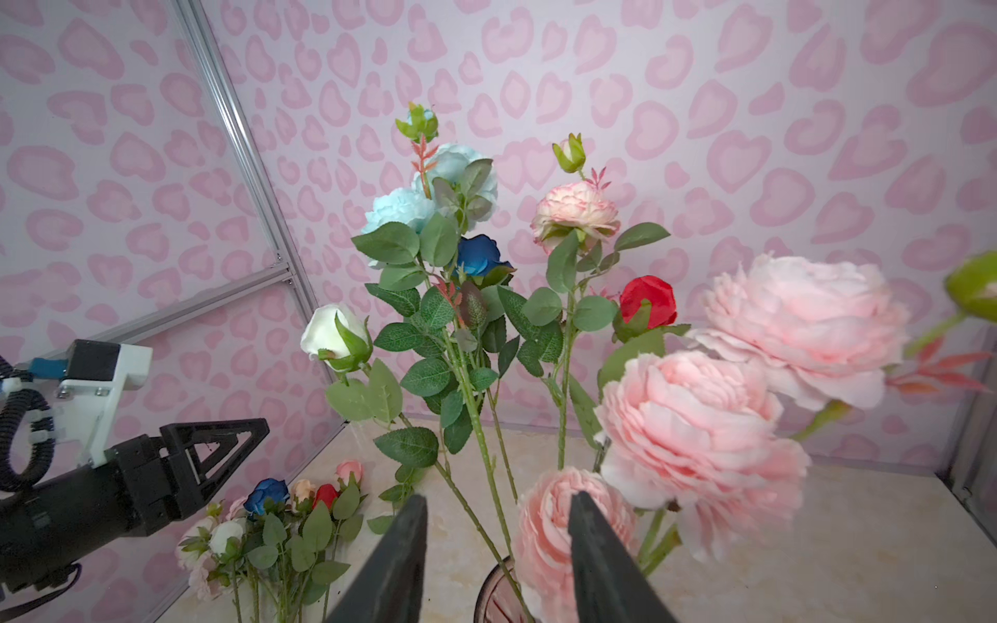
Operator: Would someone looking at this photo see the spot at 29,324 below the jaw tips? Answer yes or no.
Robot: no
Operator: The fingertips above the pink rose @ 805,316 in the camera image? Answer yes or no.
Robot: no
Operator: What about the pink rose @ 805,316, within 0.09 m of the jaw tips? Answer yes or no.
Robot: no
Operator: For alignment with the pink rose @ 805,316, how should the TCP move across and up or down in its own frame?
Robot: right by 0.117 m, up by 0.028 m
